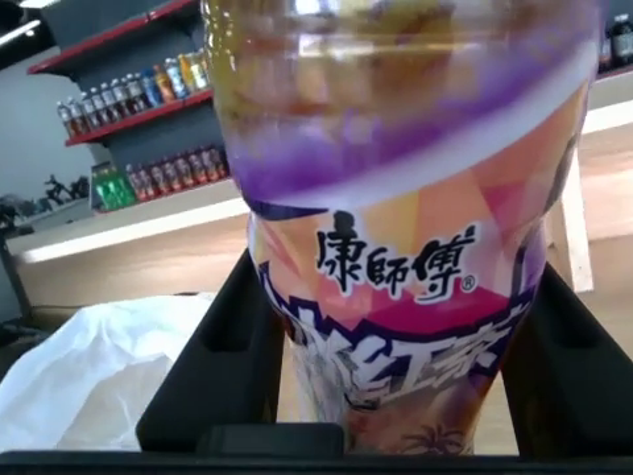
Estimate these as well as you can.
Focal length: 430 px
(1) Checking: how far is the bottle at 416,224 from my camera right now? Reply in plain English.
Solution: Depth: 62 mm.
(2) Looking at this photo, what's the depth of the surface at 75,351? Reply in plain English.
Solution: Looks like 507 mm.
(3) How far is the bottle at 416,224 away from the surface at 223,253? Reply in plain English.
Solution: Approximately 626 mm.
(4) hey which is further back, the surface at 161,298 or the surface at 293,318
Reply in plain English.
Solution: I think the surface at 161,298.
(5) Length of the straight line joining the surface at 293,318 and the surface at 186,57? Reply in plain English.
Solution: The distance is about 2361 mm.
